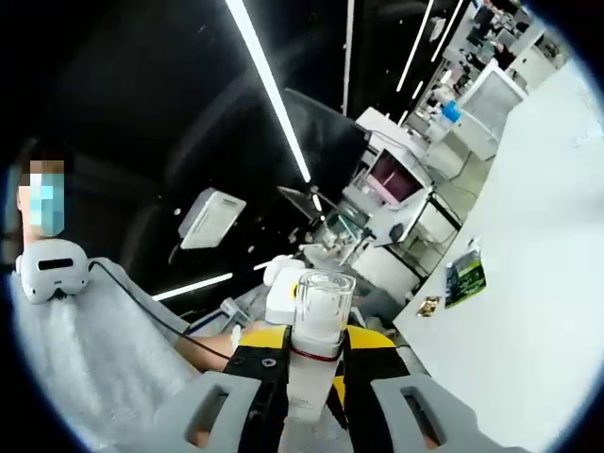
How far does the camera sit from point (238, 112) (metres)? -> 1.885m
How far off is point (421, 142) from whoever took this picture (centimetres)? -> 320.8cm
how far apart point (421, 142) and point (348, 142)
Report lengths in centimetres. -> 355.5cm
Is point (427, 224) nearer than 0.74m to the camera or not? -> No
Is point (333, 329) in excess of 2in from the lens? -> Yes
